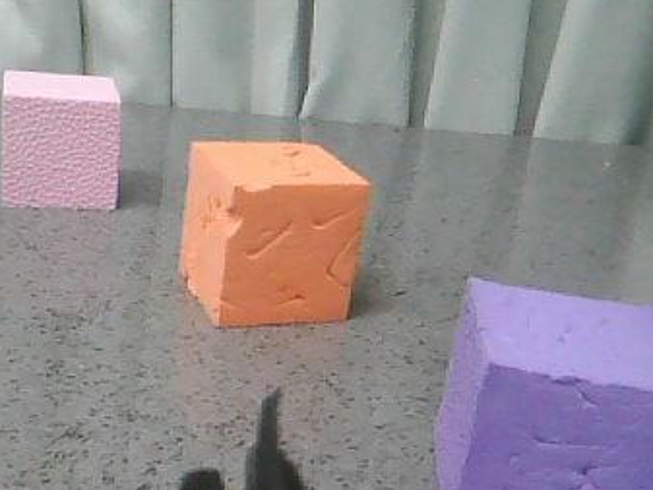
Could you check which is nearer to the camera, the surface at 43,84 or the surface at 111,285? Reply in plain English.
The surface at 111,285 is nearer the lens.
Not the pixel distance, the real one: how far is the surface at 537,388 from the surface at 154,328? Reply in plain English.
They're about 174mm apart.
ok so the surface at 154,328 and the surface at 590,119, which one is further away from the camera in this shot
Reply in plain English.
The farther one is the surface at 590,119.
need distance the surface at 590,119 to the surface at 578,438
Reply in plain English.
Roughly 567mm in a straight line.
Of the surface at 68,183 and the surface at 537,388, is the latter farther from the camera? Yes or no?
No
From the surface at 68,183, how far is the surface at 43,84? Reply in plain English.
57mm or so.
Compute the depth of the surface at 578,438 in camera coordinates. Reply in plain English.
Approximately 261mm.
